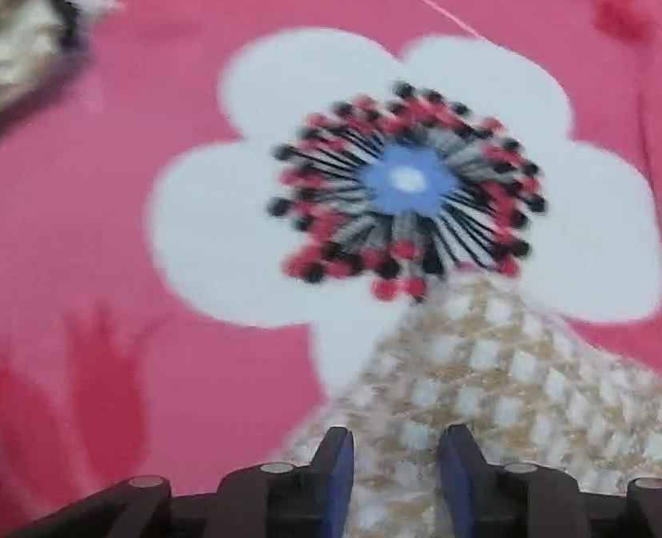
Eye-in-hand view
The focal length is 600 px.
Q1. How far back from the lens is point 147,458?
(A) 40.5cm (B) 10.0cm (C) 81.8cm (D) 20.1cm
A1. (D)

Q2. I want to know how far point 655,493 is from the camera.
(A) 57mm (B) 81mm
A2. (B)

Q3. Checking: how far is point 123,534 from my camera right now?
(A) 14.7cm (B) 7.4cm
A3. (B)

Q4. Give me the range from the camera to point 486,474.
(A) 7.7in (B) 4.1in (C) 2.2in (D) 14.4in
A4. (B)

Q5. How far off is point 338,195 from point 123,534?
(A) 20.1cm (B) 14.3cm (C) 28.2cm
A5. (A)

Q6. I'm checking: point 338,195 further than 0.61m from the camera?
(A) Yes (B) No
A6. (B)

